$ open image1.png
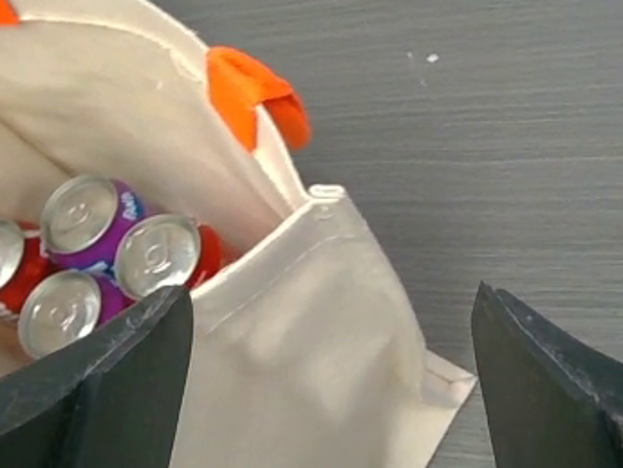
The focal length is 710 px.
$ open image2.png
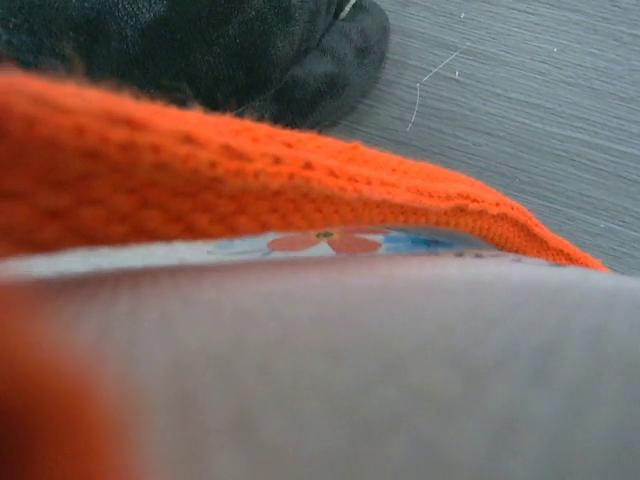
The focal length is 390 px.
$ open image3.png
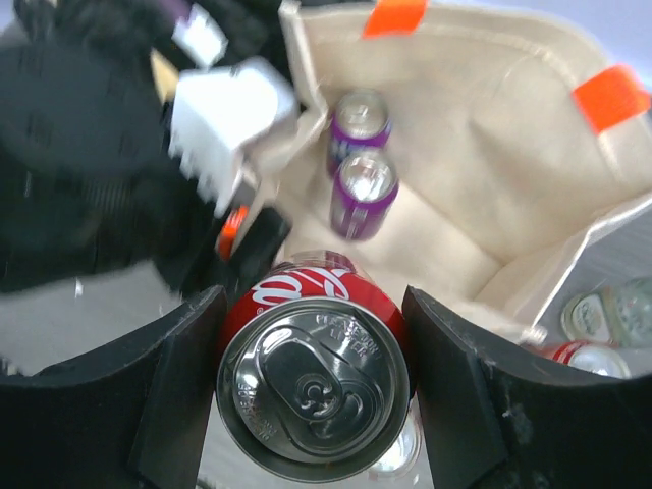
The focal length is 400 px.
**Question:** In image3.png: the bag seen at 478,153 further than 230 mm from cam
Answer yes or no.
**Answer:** Yes.

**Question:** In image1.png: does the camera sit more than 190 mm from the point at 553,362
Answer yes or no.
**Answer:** No.

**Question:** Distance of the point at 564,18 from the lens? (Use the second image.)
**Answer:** Roughly 223 mm.

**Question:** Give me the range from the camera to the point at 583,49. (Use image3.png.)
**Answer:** Roughly 264 mm.

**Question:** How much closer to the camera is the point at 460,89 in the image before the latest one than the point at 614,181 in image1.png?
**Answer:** 223 mm.

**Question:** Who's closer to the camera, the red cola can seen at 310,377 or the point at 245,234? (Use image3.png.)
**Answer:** The red cola can seen at 310,377.

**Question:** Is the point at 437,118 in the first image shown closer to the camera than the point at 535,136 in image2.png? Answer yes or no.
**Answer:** No.

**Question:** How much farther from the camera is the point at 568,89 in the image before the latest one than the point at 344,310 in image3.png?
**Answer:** 119 mm.

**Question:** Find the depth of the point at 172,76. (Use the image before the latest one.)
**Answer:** Roughly 162 mm.

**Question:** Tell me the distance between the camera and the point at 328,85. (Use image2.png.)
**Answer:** Roughly 188 mm.

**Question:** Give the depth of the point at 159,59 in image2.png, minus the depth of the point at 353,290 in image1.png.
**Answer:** -112 mm.

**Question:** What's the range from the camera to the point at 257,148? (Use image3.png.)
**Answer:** Roughly 219 mm.

